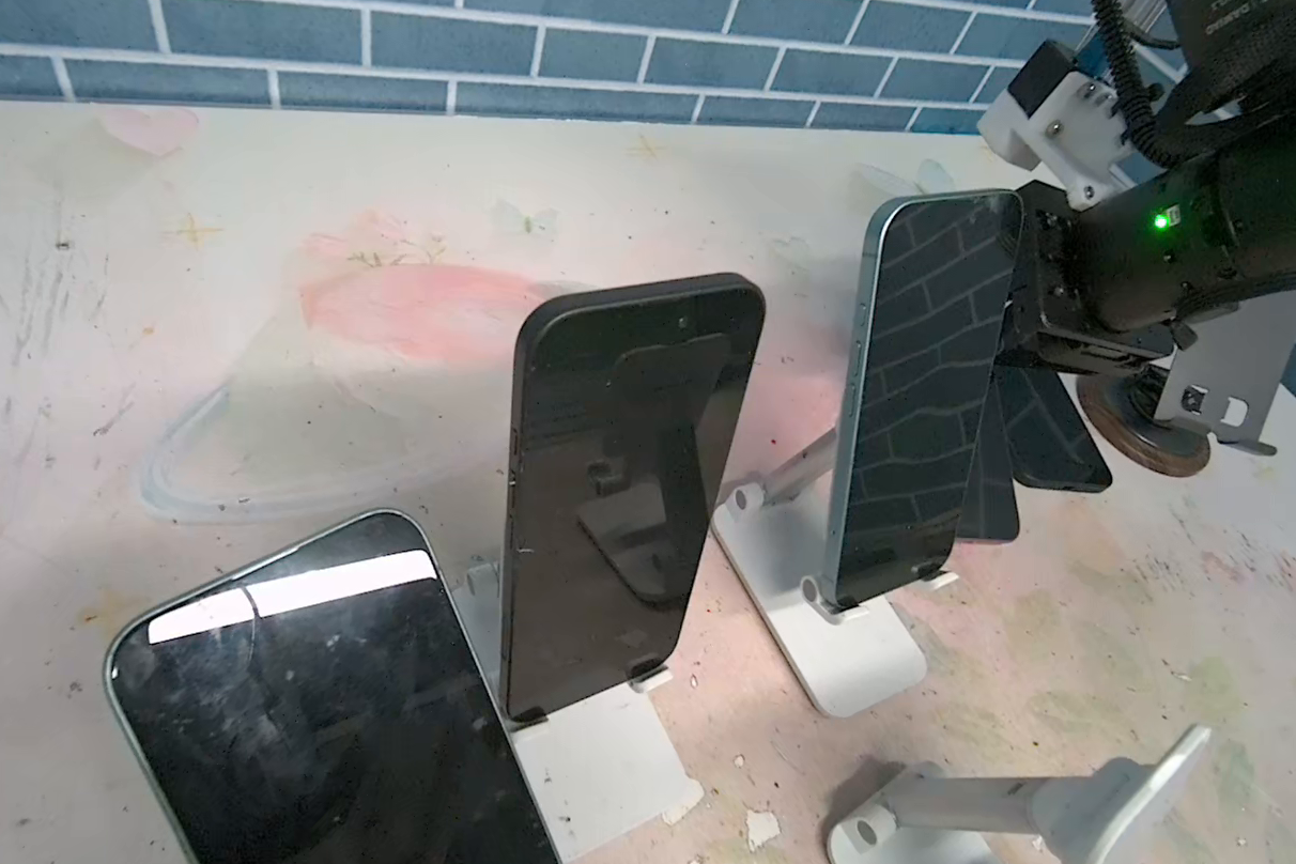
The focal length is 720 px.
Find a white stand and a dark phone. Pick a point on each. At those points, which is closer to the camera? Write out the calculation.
White stand: pixel (908, 847), depth ≈ 29.7 cm
Dark phone: pixel (936, 259), depth ≈ 24.6 cm
Compare the depths: 24.6 < 29.7
Answer: dark phone
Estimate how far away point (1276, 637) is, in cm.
42.5
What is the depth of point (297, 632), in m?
0.158
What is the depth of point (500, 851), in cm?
17.9
